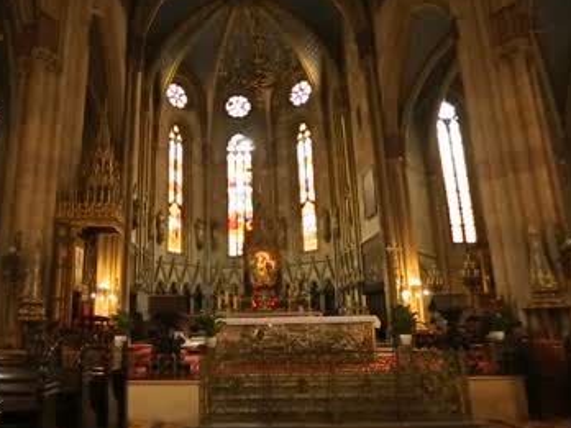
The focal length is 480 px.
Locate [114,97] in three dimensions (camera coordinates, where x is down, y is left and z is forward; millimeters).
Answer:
(-4423, 6508, 17358)

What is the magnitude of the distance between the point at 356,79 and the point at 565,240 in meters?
13.8

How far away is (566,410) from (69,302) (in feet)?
31.2

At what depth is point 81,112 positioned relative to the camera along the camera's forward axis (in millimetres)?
11373

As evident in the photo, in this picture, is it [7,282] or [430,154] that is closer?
[7,282]

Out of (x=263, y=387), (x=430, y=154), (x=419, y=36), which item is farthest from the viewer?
(x=430, y=154)

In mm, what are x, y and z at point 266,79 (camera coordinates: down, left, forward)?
(-3621, 556, 12914)

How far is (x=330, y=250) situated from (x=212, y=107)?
10.7 metres

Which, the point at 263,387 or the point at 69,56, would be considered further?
the point at 69,56

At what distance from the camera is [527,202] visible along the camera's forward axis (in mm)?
10849

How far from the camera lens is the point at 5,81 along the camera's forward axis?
719 inches

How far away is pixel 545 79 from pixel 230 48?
1431cm

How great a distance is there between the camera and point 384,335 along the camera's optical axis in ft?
64.3

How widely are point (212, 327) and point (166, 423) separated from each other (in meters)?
3.11

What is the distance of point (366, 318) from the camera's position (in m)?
9.98

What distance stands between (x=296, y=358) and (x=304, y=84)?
70.9ft

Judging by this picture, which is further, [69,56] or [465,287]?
[465,287]

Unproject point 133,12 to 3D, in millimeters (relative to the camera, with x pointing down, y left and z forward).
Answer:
(-8450, 6360, 19228)

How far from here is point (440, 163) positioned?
76.7 ft

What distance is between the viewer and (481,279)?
20471mm

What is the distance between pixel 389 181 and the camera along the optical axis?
1913 centimetres

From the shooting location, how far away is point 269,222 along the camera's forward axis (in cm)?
1464

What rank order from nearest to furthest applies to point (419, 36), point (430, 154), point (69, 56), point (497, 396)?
point (497, 396)
point (69, 56)
point (419, 36)
point (430, 154)
